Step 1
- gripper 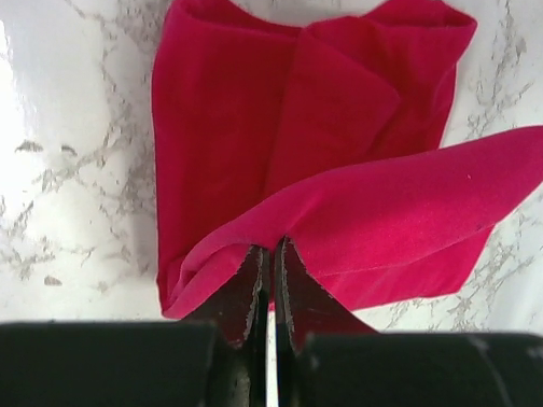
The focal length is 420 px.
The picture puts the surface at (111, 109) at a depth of 24 centimetres.
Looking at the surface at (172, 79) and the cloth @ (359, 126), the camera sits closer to the surface at (172, 79).
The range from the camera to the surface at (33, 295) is 27 centimetres.
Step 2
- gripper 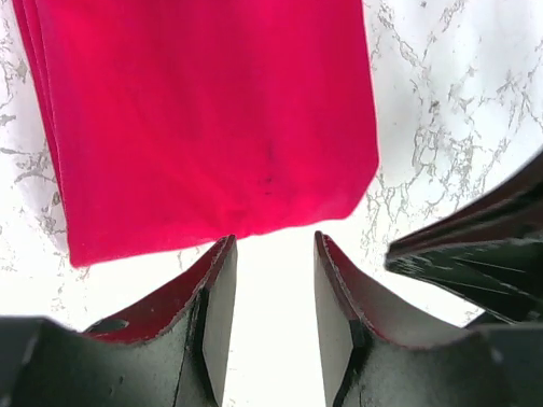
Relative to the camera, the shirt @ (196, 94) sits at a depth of 25 centimetres.
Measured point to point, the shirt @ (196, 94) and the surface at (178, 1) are 5 centimetres apart.
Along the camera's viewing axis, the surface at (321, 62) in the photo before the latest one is 25 centimetres out.
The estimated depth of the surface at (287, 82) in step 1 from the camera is 25 centimetres.
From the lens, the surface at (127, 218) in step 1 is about 27 centimetres away.
